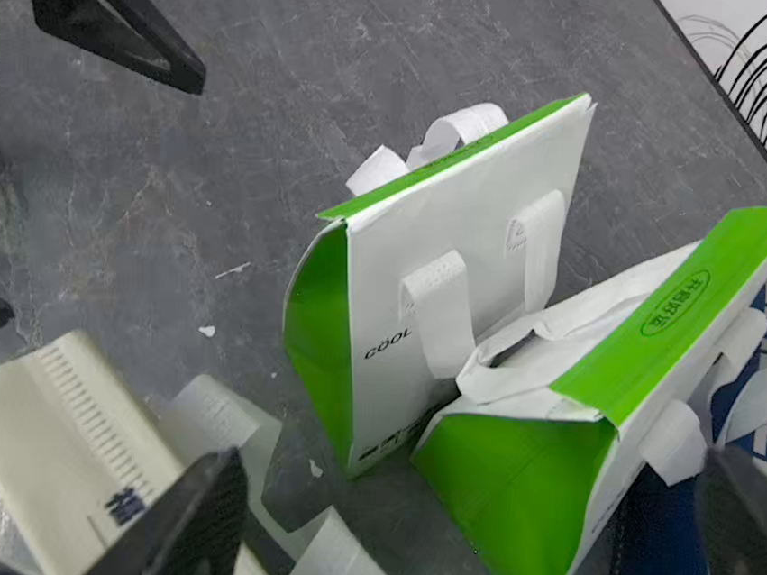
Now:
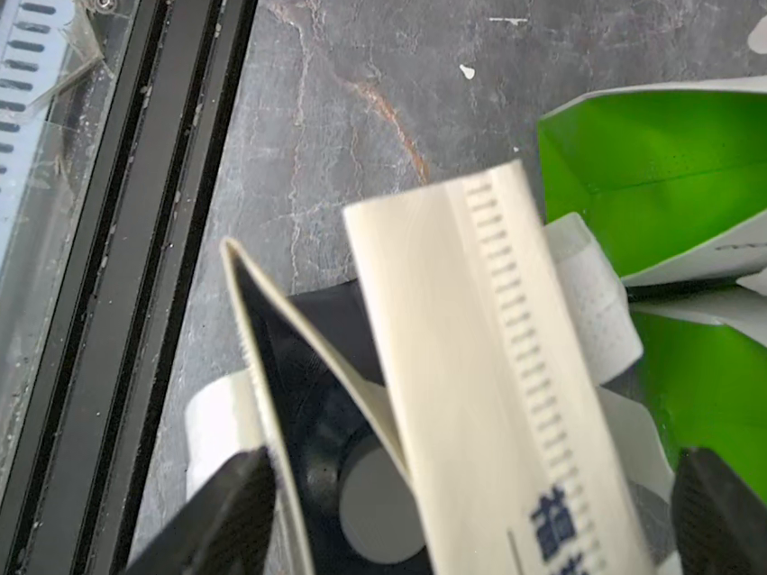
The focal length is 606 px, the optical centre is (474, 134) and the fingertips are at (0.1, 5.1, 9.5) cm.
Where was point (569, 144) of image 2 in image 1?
[308, 347]
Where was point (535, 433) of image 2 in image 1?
[108, 465]
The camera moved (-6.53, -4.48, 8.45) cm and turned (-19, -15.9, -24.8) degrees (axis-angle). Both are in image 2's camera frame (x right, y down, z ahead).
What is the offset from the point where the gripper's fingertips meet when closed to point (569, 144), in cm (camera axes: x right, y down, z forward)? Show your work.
Match in image 1: (308, 347)
Lens distortion: small
Corrected for the turn = (308, 347) rotated by (19, 15.9, 24.8) degrees = (454, 92)
Disparity in x = 454 - 569 = -115 px
Pixels from centre = 454 - 474 = -20 px
Depth = (focal length · move right - pixels from centre · move ahead) / disparity = (606 · (-6.53) - (-20) · 8.45) / (-115) = (-3957.18 - (-169)) / (-115) = -3788.18 / (-115) = 32.9 cm
Right of the camera = (x - centre x) · depth / focal length = (569 - 474) · 32.9 / 606 = 5.2 cm
Down from the camera = (y - centre y) · depth / focal length = (144 - 134) · 32.9 / 606 = 0.5 cm
From the fingertips = (right, down, depth) - fingertips = (5.2, 0.5, 32.9) - (0.1, 5.1, 9.5) = (5.1, -4.6, 23.4) cm
Between the fingers? no
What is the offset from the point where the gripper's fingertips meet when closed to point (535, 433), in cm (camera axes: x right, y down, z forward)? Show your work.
Match in image 1: (108, 465)
Lens distortion: small
Corrected for the turn = (108, 465) rotated by (19, 15.9, 24.8) degrees = (279, 105)
Disparity in y = 105 - 433 = -328 px
Pixels from centre = 105 - 134 = -29 px
Depth = (focal length · move down - pixels from centre · move ahead) / disparity = (606 · (-4.48) - (-29) · 8.45) / (-328) = (-2714.88 - (-245.05)) / (-328) = -2469.83 / (-328) = 7.5 cm
Right of the camera ≈ 0.8 cm
Down from the camera ≈ 3.5 cm
From the fingertips = (right, down, depth) - fingertips = (0.8, 3.5, 7.5) - (0.1, 5.1, 9.5) = (0.7, -1.6, -2.0) cm
Between the fingers? no
